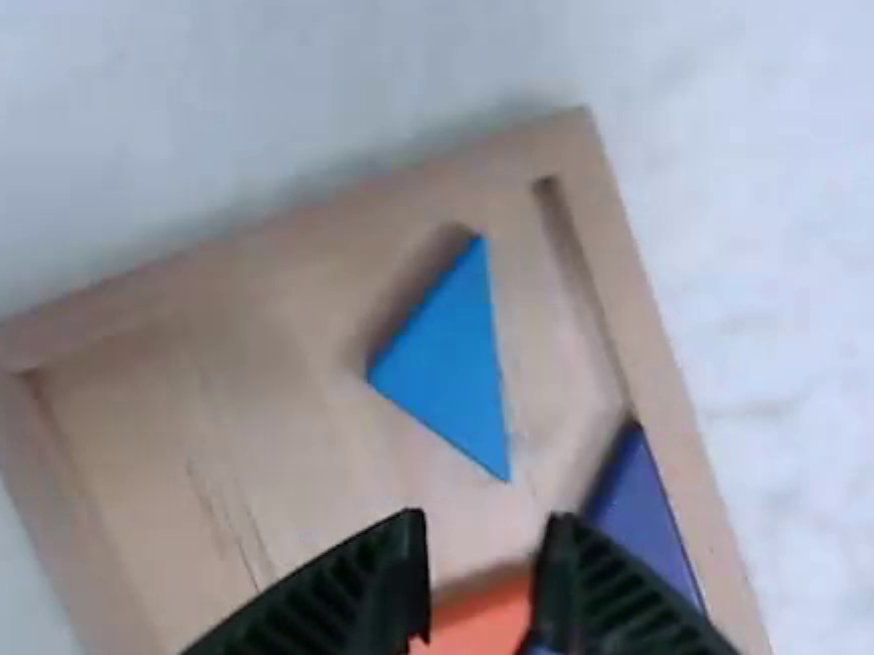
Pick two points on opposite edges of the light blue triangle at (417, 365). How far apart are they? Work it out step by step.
Physical span ≈ 2.4 cm
Edges: (365, 371), (499, 356)
Apparent span = √((499 - 365)² + (371 - 356)²) = 135 px
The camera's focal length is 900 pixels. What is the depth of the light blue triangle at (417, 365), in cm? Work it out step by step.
Distance = focal length × physical span / apparent span = 900 × 2.4 / 135 = 16.0 cm
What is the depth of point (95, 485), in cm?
16.4
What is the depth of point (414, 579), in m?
0.120
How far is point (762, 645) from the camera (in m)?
0.179
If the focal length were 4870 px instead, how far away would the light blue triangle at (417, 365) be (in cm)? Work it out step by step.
Distance = focal length × physical span / apparent span = 4870 × 2.4 / 135 = 86.6 cm
